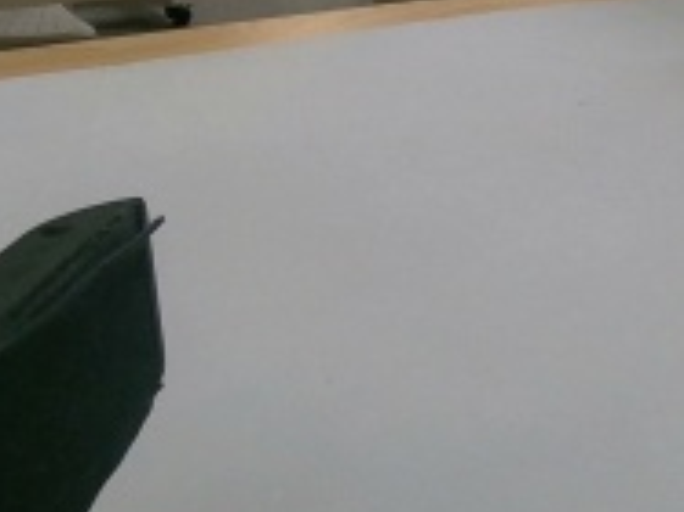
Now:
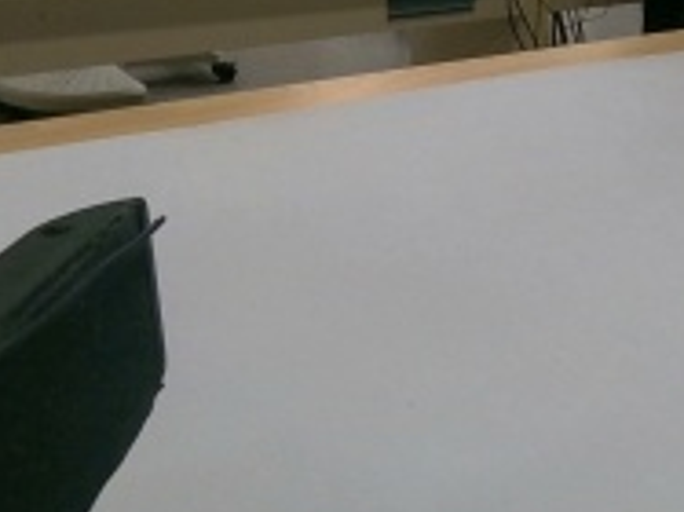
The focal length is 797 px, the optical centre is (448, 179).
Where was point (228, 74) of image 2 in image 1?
[183, 17]
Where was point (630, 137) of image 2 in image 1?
[589, 84]
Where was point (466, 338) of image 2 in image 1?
[397, 305]
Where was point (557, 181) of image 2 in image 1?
[508, 130]
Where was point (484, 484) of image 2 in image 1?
[407, 475]
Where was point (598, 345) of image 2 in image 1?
[543, 313]
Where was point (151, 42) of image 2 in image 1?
out of view
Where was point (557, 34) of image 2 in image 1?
out of view
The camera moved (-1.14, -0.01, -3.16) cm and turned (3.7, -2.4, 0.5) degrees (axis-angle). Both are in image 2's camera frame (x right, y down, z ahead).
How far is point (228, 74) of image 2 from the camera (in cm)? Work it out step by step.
In image 1: (183, 17)
Lens distortion: small
Without the rotation = (183, 17) rotated by (-3.7, 2.4, -0.5) degrees = (221, 74)
Disparity in x = 221 - 228 = -7 px, too small to triangulate
Estimated depth ≈ 221.3 cm
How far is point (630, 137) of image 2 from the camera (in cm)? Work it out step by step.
In image 1: (589, 84)
Lens distortion: small
Without the rotation = (589, 84) rotated by (-3.7, 2.4, -0.5) degrees = (622, 134)
Disparity in x = 622 - 630 = -8 px, too small to triangulate
Estimated depth ≈ 45.7 cm
